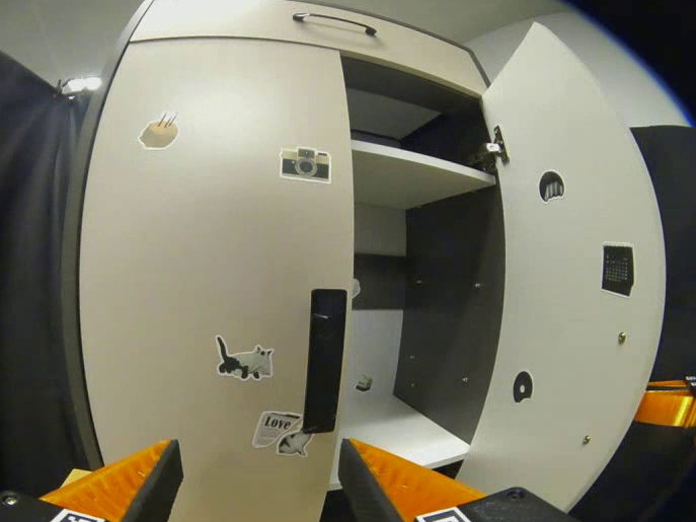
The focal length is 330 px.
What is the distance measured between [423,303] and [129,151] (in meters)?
0.487

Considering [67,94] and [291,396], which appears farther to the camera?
[67,94]

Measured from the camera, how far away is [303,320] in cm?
27.3

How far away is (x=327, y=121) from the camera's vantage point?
296mm

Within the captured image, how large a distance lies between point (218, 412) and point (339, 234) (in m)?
0.212

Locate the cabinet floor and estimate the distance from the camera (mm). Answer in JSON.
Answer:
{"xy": [396, 430], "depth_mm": 429}

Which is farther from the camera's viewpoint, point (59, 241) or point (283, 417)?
point (59, 241)

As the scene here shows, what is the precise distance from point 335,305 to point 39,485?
76.6 centimetres

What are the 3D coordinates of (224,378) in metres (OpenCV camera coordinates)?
(-0.102, 0.114, 0.244)

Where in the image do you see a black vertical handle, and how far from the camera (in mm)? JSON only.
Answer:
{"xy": [323, 360], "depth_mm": 242}

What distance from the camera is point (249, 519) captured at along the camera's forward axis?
0.811 feet

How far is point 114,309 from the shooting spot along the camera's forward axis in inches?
8.20

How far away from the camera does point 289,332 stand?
10.54 inches

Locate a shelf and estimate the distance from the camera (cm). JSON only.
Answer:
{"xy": [410, 170], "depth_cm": 40.1}

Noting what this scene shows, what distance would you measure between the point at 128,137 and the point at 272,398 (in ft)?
0.991

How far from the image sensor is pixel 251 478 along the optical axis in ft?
0.821

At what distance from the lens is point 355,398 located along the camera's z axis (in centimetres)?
54.3

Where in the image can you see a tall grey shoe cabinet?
[259,28]

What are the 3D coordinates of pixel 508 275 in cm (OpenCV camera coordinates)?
(20.4, 1.2, 37.4)

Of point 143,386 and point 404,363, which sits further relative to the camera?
point 404,363

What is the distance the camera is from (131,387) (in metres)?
0.209
